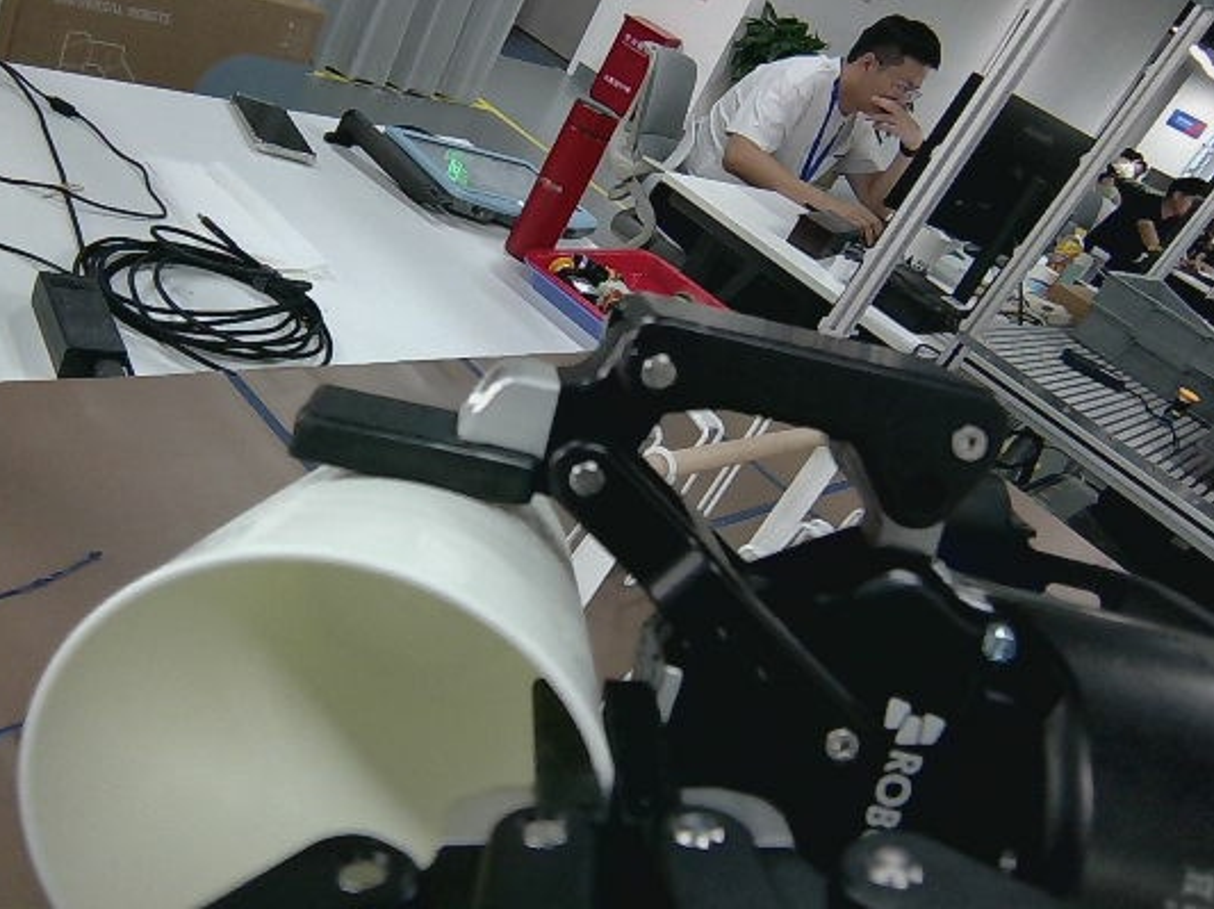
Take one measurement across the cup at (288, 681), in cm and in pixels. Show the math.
Real span ≈ 7.9 cm
Endpoints: (26, 728), (584, 629)
Span in the image = √((584 - 26)² + (728 - 629)²) = 567 px
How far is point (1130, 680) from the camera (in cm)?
15.8
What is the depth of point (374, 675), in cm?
18.6
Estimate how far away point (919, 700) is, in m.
0.166
